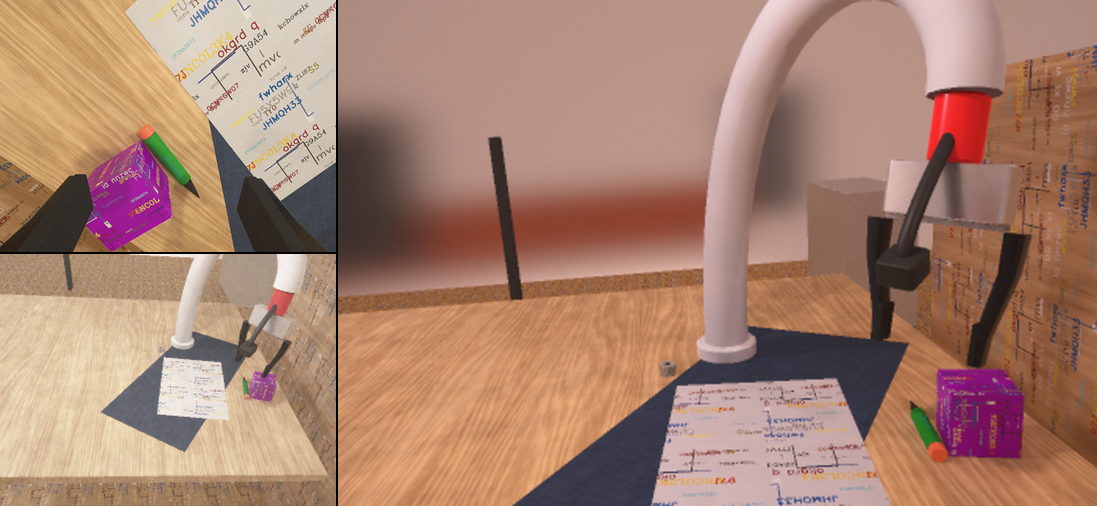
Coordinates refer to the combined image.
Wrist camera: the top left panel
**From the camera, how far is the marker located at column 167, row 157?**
7.4 in

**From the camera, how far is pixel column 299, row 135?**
8.3 in

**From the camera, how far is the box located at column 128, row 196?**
5.5 in

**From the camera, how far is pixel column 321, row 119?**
8.1 in

